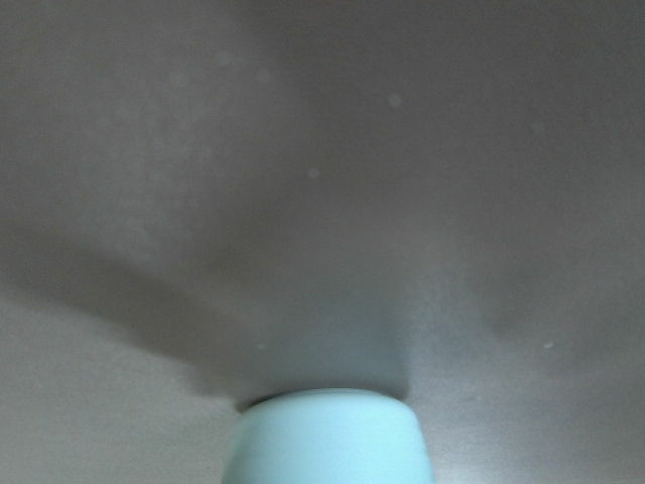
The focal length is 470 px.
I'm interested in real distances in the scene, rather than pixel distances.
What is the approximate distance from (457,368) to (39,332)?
0.097 m

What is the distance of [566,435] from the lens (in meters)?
0.214

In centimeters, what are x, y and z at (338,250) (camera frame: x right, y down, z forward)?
(0.2, 0.1, 7.2)

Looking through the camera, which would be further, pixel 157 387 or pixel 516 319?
pixel 157 387

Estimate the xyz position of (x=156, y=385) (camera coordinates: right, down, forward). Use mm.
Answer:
(-43, 36, 121)

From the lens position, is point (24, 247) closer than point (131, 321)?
Yes

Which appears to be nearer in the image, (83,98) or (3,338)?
(83,98)

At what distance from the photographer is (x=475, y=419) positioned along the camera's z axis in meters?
0.175

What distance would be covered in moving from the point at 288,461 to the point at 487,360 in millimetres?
56

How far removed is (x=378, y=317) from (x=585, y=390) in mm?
97

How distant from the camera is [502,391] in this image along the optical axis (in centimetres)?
14.5

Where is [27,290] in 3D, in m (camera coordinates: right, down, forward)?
(-0.049, 0.008, 0.077)

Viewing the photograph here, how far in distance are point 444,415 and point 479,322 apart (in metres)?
0.084

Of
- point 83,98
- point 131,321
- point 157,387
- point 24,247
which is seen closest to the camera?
point 83,98

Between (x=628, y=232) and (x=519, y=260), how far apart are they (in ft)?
0.053

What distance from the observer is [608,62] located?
4.6 centimetres

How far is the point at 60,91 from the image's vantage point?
4.5 centimetres

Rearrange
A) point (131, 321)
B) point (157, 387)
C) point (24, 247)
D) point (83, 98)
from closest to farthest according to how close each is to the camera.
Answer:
1. point (83, 98)
2. point (24, 247)
3. point (131, 321)
4. point (157, 387)

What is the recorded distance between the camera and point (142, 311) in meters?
0.085

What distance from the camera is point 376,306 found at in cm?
8.9

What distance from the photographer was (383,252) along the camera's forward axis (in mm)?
73

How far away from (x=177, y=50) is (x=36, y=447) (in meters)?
0.188

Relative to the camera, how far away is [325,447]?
0.117 m
